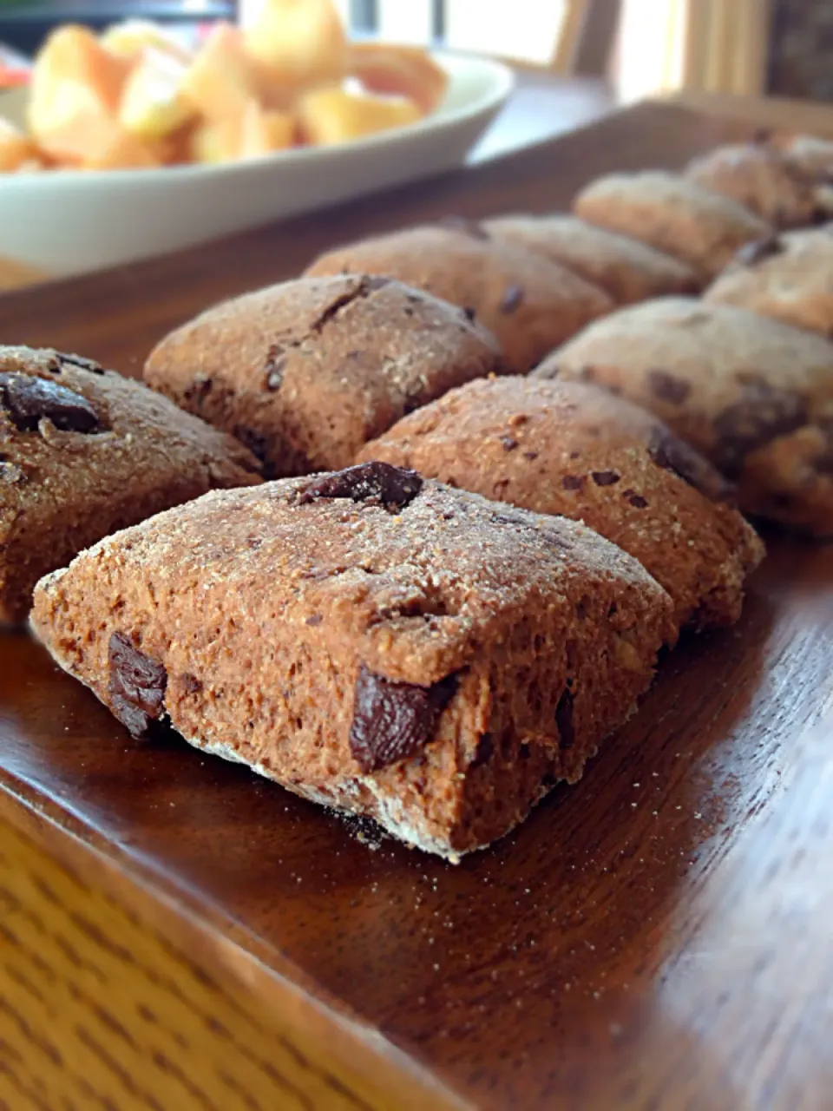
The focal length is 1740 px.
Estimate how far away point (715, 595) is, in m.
0.221
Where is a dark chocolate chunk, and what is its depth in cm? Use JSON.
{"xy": [367, 484], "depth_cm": 20.7}
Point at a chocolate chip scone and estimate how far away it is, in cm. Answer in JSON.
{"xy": [370, 641], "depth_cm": 18.2}
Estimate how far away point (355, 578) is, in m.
0.189
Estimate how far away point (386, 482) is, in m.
0.208
